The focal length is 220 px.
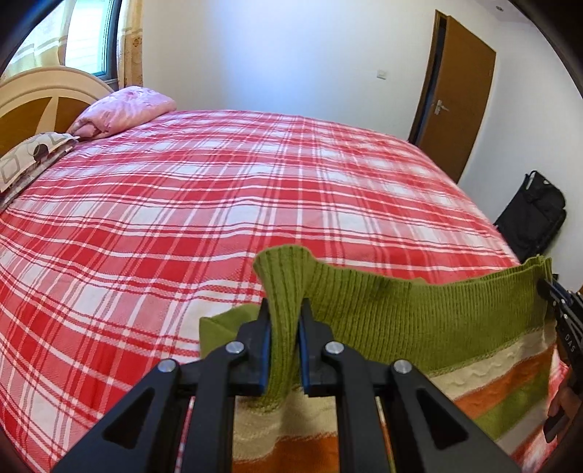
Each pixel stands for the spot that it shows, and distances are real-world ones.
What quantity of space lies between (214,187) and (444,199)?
58.0cm

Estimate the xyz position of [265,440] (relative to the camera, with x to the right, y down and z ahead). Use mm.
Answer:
(-11, 109, 92)

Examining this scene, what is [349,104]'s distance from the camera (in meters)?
1.649

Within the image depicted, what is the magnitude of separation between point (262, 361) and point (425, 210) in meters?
0.491

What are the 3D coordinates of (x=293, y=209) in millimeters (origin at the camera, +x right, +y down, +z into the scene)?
(14, -61, 343)

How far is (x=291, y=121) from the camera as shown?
0.881 m

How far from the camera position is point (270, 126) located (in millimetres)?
759

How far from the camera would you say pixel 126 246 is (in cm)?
24.7

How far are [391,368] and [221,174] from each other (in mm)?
417

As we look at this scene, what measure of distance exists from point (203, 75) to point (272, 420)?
6.971 feet

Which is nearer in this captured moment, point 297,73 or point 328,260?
point 328,260

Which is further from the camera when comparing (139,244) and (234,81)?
(234,81)

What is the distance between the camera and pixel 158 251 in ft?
0.809

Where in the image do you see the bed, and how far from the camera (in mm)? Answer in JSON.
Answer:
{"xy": [218, 203], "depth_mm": 331}

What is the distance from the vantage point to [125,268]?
22.2cm

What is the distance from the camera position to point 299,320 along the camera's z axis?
0.101 meters

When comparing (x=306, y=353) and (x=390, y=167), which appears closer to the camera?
(x=306, y=353)

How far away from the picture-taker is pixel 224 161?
45.6 cm
